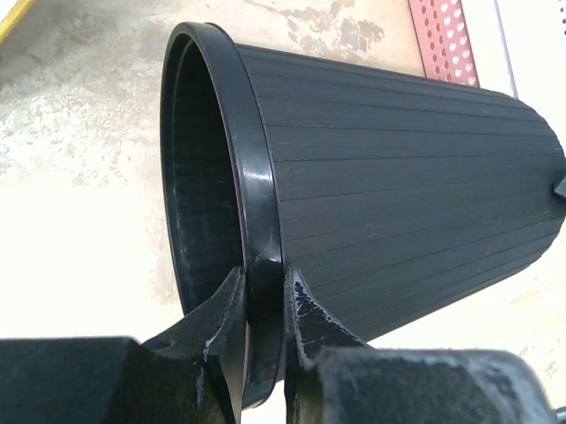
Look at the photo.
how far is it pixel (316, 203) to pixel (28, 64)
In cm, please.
31.5 centimetres.

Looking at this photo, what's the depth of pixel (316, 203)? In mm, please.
142 millimetres.

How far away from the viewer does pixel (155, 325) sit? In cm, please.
33.8 centimetres.

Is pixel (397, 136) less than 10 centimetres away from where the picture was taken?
No.

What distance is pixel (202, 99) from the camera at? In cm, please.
23.4 centimetres.

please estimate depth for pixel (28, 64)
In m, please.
0.310 metres.

